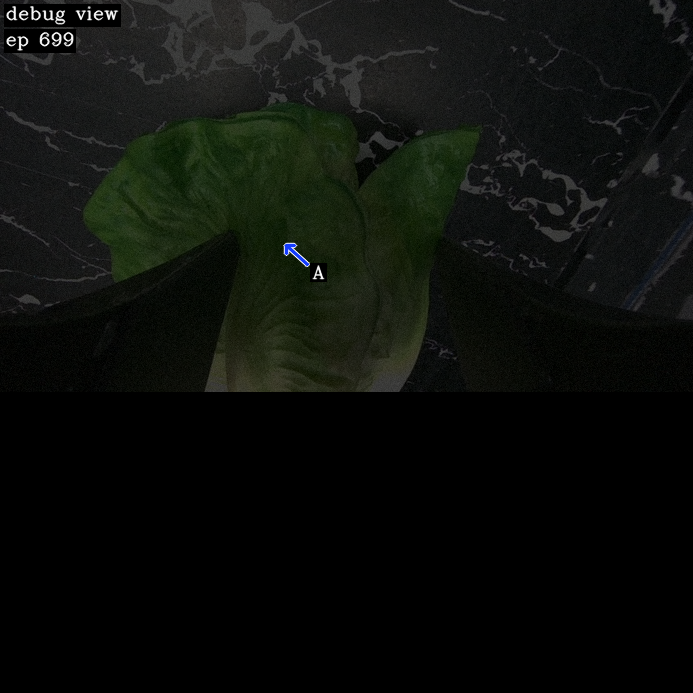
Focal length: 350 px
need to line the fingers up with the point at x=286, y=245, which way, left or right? left
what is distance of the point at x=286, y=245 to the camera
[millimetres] 128 mm
